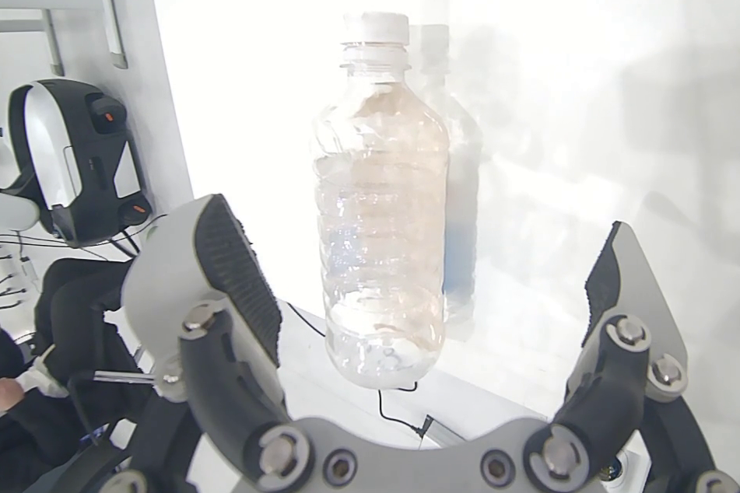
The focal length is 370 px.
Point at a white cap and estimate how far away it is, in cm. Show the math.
Position in the image: (370, 27)
Opposite edges: (345, 27), (408, 29)
Size in the image = sqrt((408 - 345)^2 + (29 - 27)^2) = 63 px
Physical size ≈ 2.6 cm
Depth = focal length * physical size / size in the image = 370 * 2.6 / 63 = 15.3 cm
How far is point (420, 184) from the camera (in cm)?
16.7
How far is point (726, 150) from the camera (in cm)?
13.6
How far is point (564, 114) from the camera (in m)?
0.160
